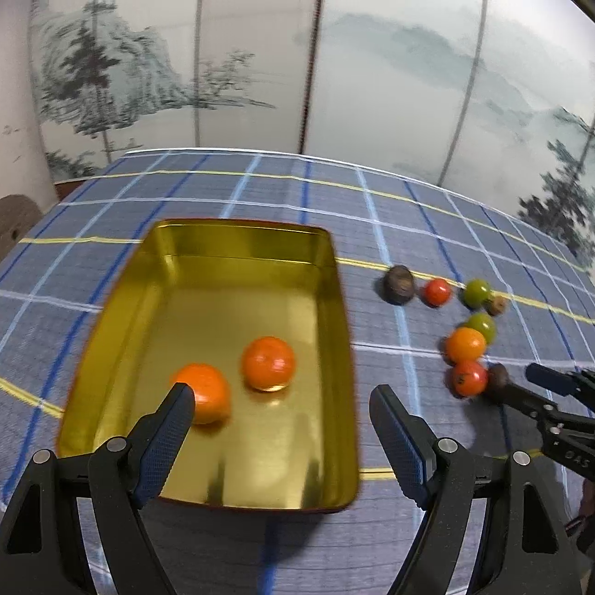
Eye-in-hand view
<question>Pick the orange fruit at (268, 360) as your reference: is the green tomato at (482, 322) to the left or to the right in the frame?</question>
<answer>right</answer>
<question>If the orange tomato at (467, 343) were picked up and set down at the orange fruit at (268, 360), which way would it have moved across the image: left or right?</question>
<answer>left</answer>
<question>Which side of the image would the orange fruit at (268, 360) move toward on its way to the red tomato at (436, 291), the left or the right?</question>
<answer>right</answer>
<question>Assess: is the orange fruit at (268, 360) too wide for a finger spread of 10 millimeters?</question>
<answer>yes</answer>
